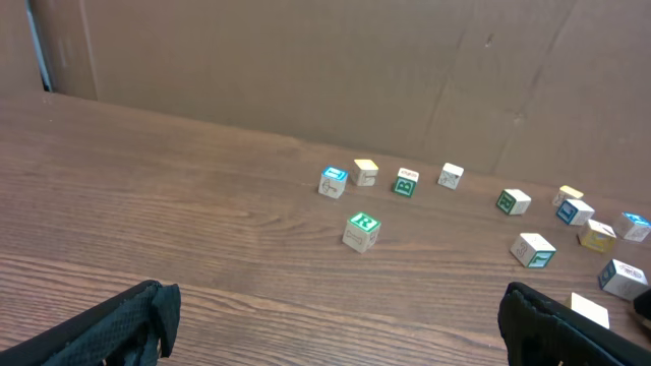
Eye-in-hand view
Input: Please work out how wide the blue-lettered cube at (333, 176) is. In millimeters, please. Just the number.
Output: 35
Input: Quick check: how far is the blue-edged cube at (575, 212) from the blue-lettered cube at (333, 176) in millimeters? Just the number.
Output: 375
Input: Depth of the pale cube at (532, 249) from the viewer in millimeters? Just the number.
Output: 391
